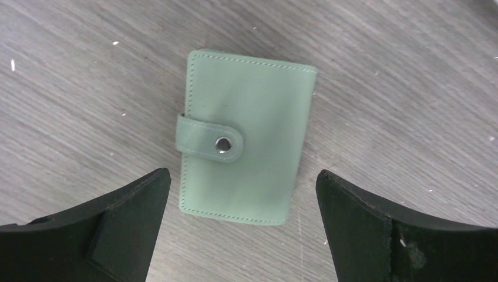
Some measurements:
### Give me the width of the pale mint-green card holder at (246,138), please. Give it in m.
0.080 m

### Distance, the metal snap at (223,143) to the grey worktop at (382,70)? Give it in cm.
11.3 cm

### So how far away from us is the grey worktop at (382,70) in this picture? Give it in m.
0.164 m

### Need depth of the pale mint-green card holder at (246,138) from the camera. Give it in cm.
15.7 cm

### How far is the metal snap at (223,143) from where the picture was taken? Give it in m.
0.157 m

